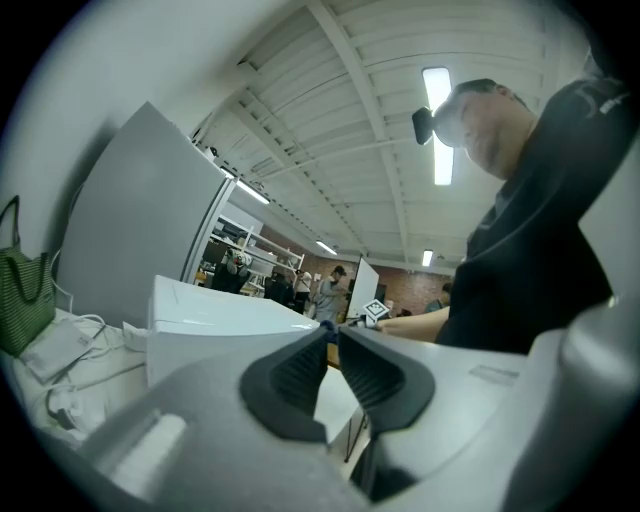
farther object (the spot at 306,141 | the spot at 247,314) - the spot at 306,141
distance camera to the spot at 258,158 - 231 cm
depth at the spot at 201,194 - 52 cm
more distant of the spot at 439,224 / the spot at 347,168 - the spot at 439,224
